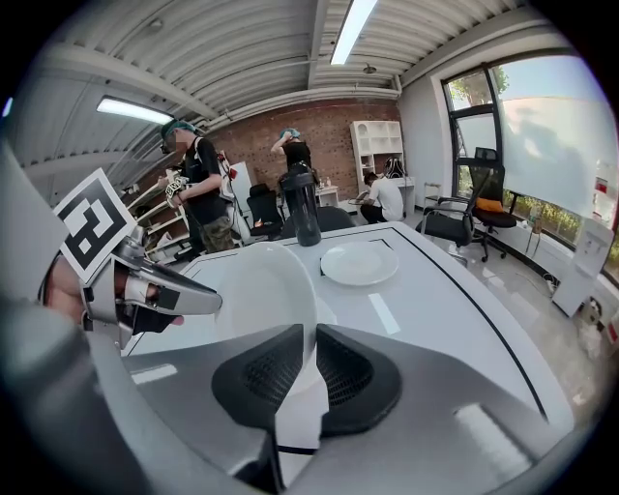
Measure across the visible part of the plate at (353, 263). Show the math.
Real size: about 15.0 cm
Opposite edges: (321, 263), (397, 263)
Apparent size = 397 - 321 = 76 px
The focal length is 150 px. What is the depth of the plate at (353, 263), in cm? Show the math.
Distance from the camera = focal length * real size / apparent size = 150 * 15.0 / 76 = 29.6 cm
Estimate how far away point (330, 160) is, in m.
2.657
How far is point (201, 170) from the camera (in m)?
0.787
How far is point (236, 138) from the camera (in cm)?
230.2
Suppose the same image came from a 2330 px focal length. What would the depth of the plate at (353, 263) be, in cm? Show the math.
Distance from the camera = focal length * real size / apparent size = 2330 * 15.0 / 76 = 459.9 cm
